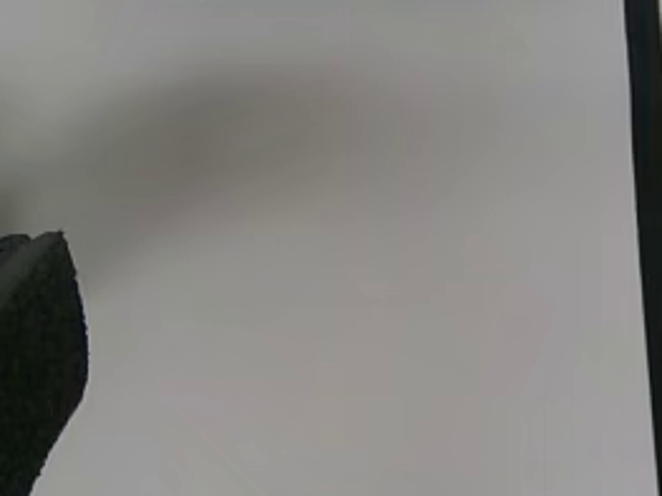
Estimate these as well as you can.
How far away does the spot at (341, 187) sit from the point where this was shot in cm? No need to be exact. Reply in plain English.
The camera is separated from the spot at (341, 187) by 48 centimeters.
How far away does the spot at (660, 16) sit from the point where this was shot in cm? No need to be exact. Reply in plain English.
The camera is separated from the spot at (660, 16) by 49 centimeters.
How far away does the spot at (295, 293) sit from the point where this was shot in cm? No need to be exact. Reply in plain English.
The camera is separated from the spot at (295, 293) by 46 centimeters.
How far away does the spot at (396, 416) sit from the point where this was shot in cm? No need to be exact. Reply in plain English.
The camera is separated from the spot at (396, 416) by 43 centimeters.
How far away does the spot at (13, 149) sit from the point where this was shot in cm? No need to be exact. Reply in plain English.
The camera is separated from the spot at (13, 149) by 50 centimeters.
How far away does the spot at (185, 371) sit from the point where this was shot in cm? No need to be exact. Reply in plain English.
The camera is separated from the spot at (185, 371) by 45 centimeters.
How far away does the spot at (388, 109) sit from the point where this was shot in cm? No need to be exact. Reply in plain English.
The camera depth at the spot at (388, 109) is 49 centimeters.
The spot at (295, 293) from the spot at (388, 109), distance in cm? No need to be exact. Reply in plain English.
The direct distance between the spot at (295, 293) and the spot at (388, 109) works out to 10 centimeters.
